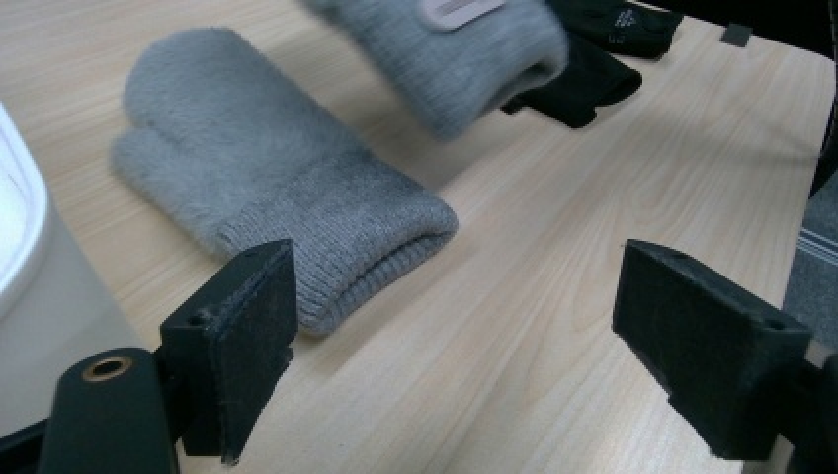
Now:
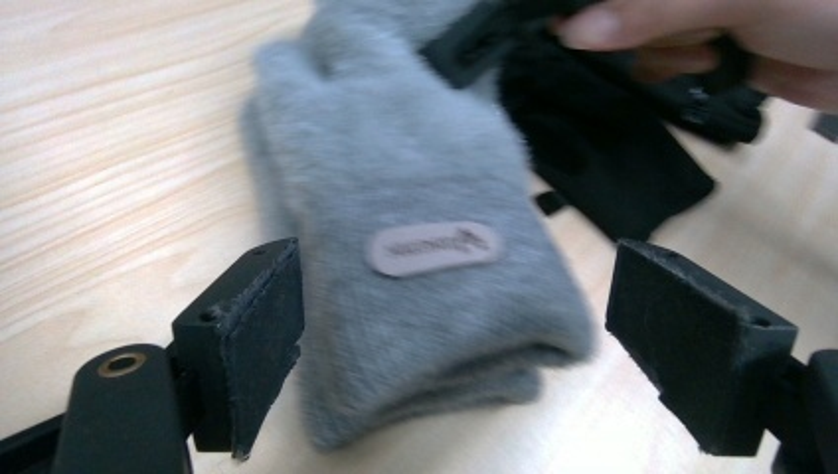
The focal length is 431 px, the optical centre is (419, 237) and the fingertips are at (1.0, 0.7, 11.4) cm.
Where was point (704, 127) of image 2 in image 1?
[627, 46]
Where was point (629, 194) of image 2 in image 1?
[570, 87]
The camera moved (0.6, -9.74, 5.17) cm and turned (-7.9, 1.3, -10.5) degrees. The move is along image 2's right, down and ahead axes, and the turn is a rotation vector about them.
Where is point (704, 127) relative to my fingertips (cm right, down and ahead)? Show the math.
Same point in image 1: (627, 46)
Lens distortion: small
With the camera's turn undone = (627, 46) rotated by (7.9, -1.3, 10.5) degrees = (667, 17)
Shift in y = 17 - 127 = -110 px
Pixels from centre = 17 - 237 = -220 px
Depth = (focal length × move down - pixels from centre × move ahead) / shift = (431 × (-9.74) - (-220) × 5.17) / (-110) = (-4197.94 - (-1137.4)) / (-110) = -3060.54 / (-110) = 27.8 cm
Right of the camera ≈ 18.6 cm
Down from the camera ≈ -7.2 cm
Offset = (right, down, depth) - fingertips = (18.6, -7.2, 27.8) - (1.0, 0.7, 11.4) = (17.6, -7.9, 16.4) cm
Between the fingers? no
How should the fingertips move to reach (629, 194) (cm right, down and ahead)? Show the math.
Same point in image 1: (570, 87)
Lens distortion: small
With the camera's turn undone = (570, 87) rotated by (7.9, -1.3, 10.5) degrees = (599, 50)
Shift in y = 50 - 194 = -144 px
Pixels from centre = 50 - 237 = -187 px
Depth = (focal length × move down - pixels from centre × move ahead) / shift = (431 × (-9.74) - (-187) × 5.17) / (-144) = (-4197.94 - (-966.79)) / (-144) = -3231.15 / (-144) = 22.4 cm
Right of the camera = (x - centre x) × depth / focal length = (629 - 419) × 22.4 / 431 = 10.9 cm
Down from the camera = (y - centre y) × depth / focal length = (194 - 237) × 22.4 / 431 = -2.2 cm
Offset = (right, down, depth) - fingertips = (10.9, -2.2, 22.4) - (1.0, 0.7, 11.4) = (9.9, -2.9, 11.0) cm
Between the fingers? no
